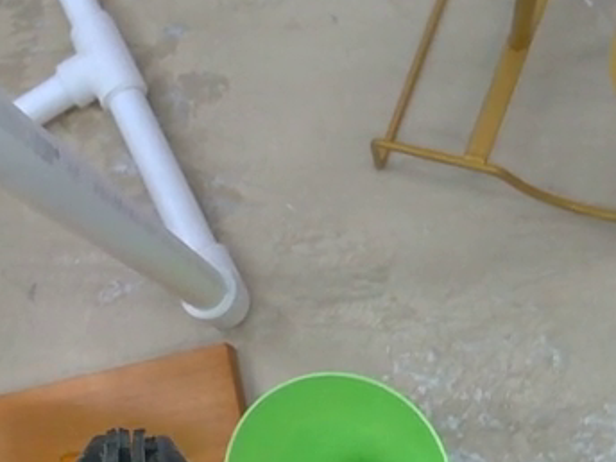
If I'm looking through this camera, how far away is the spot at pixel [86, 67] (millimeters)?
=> 517 millimetres
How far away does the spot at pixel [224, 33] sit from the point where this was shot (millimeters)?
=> 541 millimetres
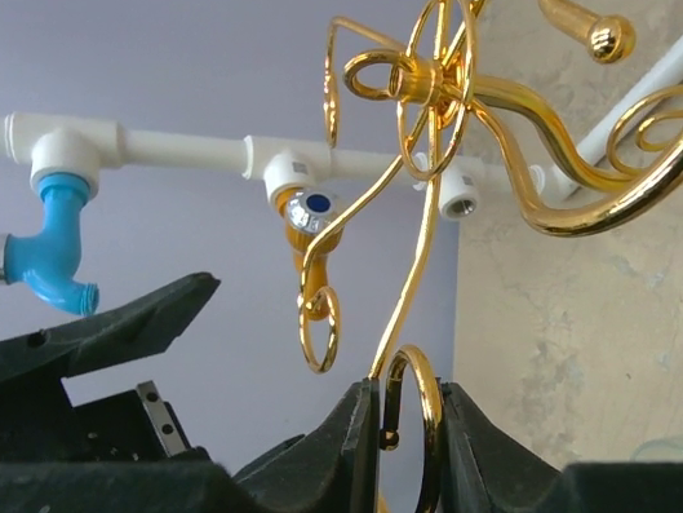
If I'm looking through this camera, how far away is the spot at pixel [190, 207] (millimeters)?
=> 665 millimetres
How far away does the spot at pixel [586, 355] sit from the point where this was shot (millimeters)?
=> 521 millimetres
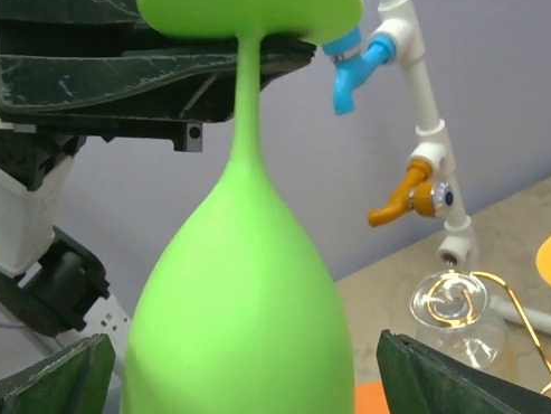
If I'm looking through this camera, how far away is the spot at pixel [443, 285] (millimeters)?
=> 357 millimetres
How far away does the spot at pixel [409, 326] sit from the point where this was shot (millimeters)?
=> 762 millimetres
